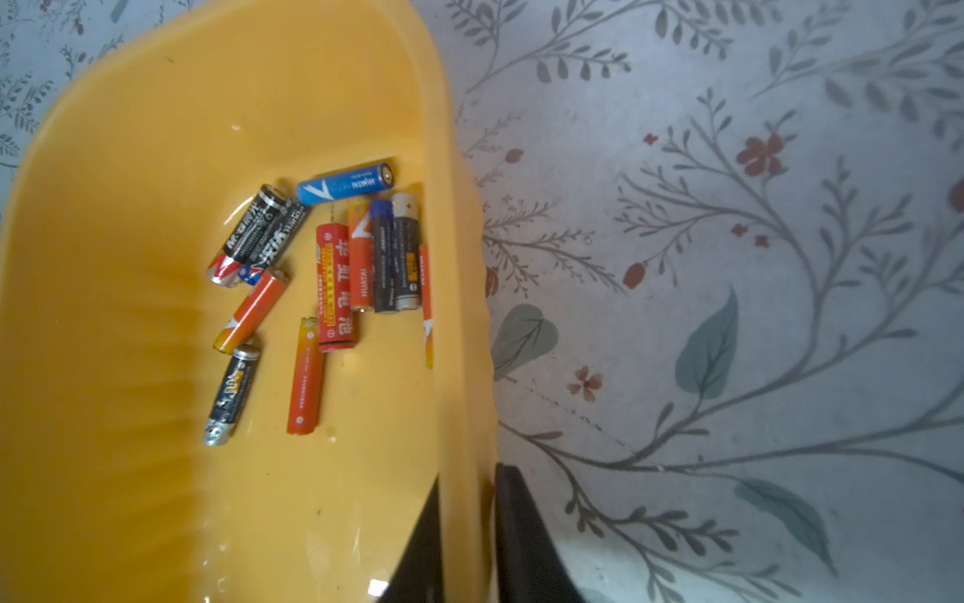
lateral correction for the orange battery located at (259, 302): left
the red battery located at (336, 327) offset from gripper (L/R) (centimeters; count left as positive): 5.7
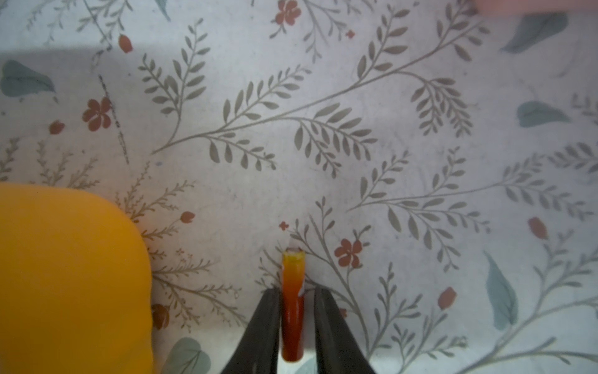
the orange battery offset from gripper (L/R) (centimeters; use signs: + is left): 0.2
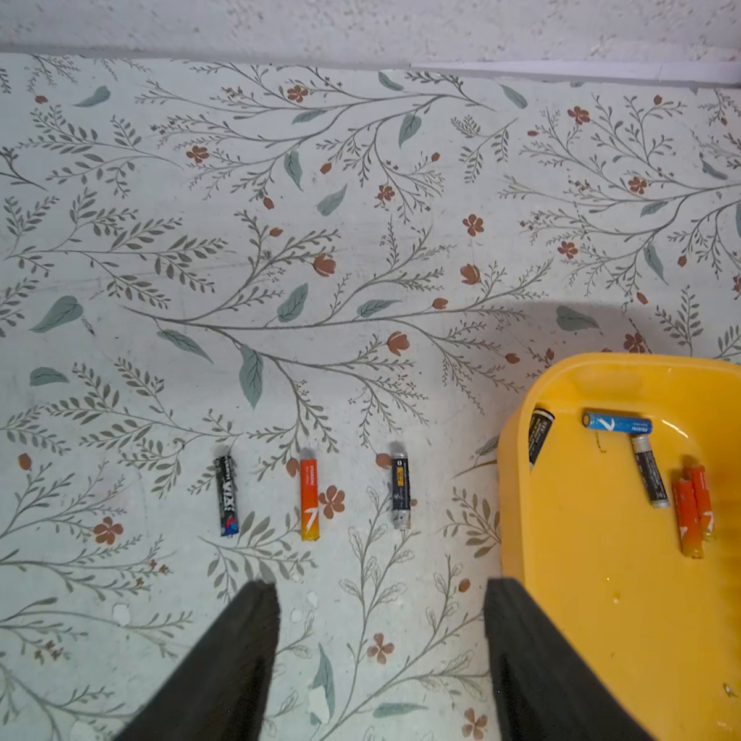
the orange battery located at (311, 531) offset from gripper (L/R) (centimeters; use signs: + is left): 4.6
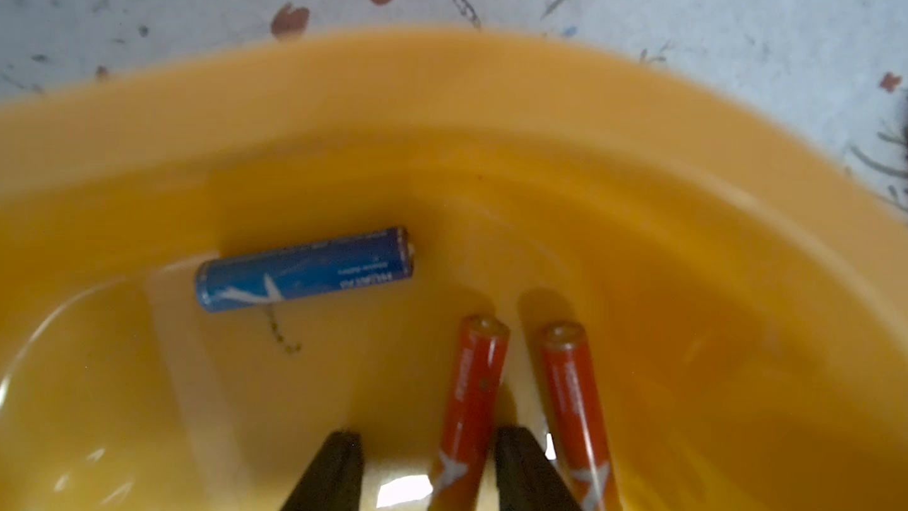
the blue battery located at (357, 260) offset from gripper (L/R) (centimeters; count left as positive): 1.6
